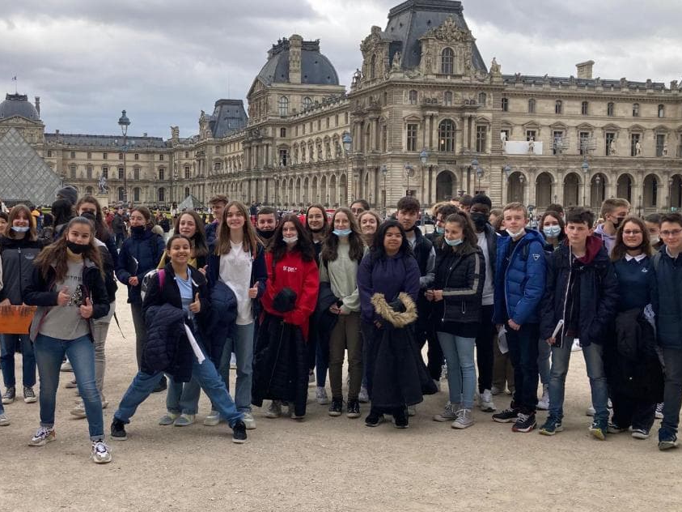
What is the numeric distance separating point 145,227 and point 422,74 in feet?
163

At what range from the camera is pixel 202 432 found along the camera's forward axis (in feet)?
23.3

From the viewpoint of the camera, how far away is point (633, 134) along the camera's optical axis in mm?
64471

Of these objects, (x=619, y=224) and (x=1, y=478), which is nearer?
(x=1, y=478)

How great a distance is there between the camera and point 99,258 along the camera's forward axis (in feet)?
20.8

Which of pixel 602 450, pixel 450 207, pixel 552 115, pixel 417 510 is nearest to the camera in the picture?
pixel 417 510

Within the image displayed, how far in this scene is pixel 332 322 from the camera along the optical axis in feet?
25.1

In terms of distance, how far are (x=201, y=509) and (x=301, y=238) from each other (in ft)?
9.31

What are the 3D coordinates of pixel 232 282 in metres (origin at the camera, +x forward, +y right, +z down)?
(7.23, -1.00, 0.24)

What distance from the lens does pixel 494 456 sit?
6571 mm

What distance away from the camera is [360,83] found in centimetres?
6036

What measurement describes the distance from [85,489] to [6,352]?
10.1 ft

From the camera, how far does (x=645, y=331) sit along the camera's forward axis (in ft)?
22.4

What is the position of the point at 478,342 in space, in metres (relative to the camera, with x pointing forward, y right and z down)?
(8.04, 1.38, 0.87)

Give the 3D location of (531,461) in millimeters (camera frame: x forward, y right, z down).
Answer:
(6473, 1530, 1655)

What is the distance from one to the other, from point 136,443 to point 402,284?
272cm

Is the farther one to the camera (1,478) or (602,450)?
(602,450)

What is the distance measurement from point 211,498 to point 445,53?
5391 cm

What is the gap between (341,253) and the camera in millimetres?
7601

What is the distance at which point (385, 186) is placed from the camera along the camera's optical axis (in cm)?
5638

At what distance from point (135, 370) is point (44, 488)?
409 centimetres

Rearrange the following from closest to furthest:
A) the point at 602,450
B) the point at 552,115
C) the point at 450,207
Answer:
the point at 602,450 < the point at 450,207 < the point at 552,115

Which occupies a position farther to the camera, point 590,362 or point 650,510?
point 590,362
